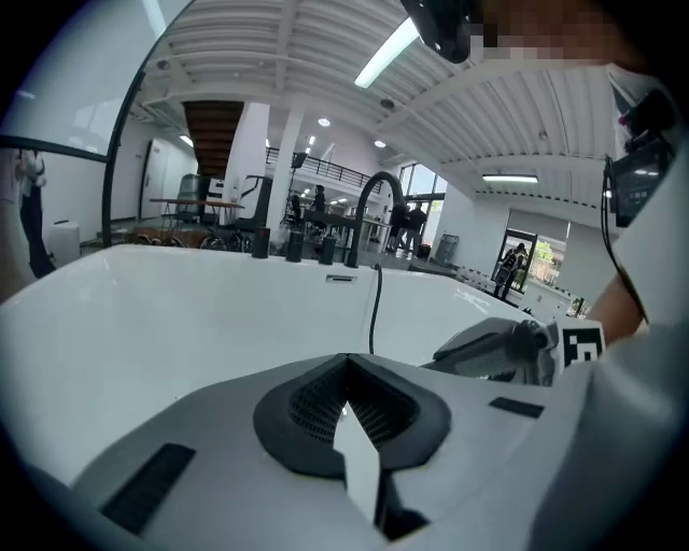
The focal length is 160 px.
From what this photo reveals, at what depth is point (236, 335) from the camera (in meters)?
0.45

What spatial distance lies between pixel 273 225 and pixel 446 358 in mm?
2845

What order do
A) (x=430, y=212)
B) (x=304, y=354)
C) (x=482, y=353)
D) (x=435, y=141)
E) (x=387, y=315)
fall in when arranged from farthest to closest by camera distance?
(x=430, y=212) → (x=435, y=141) → (x=387, y=315) → (x=304, y=354) → (x=482, y=353)

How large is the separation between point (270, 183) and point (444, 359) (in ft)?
10.93

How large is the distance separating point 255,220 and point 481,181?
555.4 cm

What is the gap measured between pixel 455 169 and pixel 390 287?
4.39 meters

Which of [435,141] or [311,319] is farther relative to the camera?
[435,141]

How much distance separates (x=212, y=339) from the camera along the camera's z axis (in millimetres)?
416

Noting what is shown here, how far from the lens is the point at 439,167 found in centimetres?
328.8

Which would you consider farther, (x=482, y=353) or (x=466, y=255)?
(x=466, y=255)

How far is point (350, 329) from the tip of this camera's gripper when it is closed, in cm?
50.8

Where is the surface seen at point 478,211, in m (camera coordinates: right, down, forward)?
(4.166, -2.009, 4.035)

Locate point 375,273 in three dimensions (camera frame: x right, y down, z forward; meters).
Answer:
(0.111, -0.007, 0.587)

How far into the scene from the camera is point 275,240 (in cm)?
250.6

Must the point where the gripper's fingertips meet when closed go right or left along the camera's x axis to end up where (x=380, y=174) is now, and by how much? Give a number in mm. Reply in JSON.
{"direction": "right", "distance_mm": 86}

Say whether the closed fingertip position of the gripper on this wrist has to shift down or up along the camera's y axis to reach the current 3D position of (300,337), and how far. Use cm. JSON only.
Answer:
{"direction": "down", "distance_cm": 15.9}

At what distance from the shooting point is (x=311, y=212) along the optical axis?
240.8cm

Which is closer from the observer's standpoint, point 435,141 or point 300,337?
point 300,337

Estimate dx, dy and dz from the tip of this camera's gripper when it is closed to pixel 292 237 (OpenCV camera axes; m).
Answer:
(-0.159, -0.164, 0.338)

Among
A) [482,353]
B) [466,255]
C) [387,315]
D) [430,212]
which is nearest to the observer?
[482,353]

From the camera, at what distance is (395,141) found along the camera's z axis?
2698 millimetres

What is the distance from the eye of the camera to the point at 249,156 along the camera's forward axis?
2602 mm

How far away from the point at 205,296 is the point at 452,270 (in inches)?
235.28

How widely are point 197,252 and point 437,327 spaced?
1091 mm

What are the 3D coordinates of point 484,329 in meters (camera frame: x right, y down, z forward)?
(0.161, 0.063, 0.148)

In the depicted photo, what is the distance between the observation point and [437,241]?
17.724 feet

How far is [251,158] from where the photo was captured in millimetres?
2748
